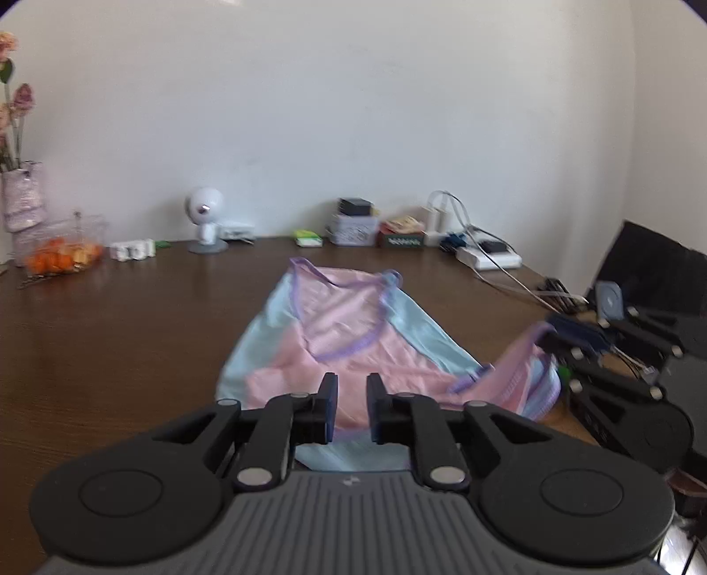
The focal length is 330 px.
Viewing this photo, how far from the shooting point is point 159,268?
53.8 centimetres

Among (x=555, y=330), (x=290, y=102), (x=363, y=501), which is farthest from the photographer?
(x=290, y=102)

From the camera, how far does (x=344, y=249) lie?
2.296 feet

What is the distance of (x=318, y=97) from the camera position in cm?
63.3

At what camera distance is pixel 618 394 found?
0.462 feet

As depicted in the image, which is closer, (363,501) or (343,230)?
(363,501)

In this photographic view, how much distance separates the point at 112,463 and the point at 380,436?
0.07 metres

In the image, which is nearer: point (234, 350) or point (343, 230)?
point (234, 350)

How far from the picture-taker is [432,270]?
0.64 m

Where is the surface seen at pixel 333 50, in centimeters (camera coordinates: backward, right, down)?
(-58.4, -4.5, -55.0)

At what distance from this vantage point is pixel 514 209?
88.9 cm

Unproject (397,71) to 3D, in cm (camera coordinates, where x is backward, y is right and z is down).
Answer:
(-63.9, 10.1, -53.0)

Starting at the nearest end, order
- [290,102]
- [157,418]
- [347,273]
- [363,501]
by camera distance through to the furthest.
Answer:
[363,501] < [157,418] < [347,273] < [290,102]

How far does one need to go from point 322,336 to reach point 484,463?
0.34m

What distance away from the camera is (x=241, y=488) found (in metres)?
0.05

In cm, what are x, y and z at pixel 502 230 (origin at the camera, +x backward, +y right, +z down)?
(-90.9, 44.5, -20.3)

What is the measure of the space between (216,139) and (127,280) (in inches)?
14.04

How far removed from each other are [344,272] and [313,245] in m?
0.17

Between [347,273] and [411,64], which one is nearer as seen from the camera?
[347,273]

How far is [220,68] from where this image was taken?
0.54 metres

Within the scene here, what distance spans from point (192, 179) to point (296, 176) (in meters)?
0.24

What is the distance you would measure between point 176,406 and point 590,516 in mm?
317

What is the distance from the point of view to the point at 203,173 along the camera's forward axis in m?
0.64
